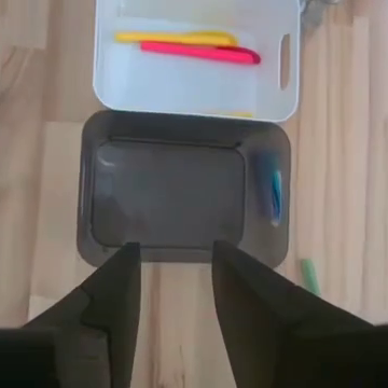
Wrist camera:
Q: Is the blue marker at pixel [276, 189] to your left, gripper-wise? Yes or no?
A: no
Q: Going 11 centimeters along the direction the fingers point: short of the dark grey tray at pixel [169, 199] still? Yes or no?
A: yes
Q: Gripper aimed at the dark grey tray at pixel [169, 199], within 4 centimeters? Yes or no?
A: no
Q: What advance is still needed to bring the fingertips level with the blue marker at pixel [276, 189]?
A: ~28.5 centimeters
